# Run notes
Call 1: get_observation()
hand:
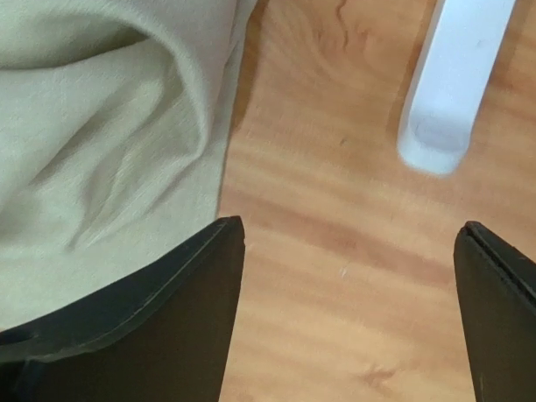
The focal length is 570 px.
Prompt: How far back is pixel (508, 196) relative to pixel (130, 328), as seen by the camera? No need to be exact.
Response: I'd say 18cm.

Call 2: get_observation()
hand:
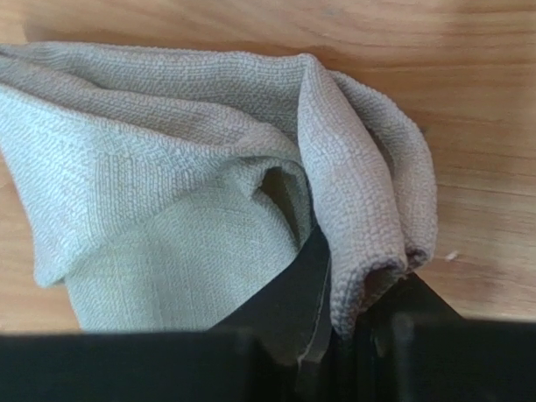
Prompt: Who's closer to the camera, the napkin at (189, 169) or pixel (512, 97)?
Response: Pretty sure it's pixel (512, 97).

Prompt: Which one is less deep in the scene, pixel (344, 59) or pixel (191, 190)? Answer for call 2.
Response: Pixel (344, 59) is closer.

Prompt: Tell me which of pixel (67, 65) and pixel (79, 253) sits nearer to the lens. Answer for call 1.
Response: That would be pixel (67, 65).

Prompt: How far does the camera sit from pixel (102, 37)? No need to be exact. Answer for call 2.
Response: It's 15cm away.

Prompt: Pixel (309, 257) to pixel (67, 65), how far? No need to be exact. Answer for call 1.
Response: ~14cm

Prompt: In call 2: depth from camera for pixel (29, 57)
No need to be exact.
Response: That's 16cm.

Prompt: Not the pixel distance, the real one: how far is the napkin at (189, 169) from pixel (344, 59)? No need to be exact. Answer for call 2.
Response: About 5cm apart.

